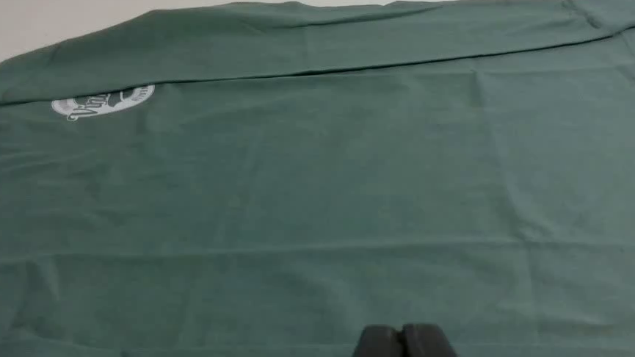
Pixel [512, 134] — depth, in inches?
17.7 in
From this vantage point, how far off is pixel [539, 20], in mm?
617 mm
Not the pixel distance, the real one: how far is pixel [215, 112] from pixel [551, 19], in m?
0.327 m
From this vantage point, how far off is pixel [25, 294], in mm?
359 mm
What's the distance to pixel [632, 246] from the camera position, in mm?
340 mm
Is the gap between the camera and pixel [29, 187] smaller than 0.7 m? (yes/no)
Yes
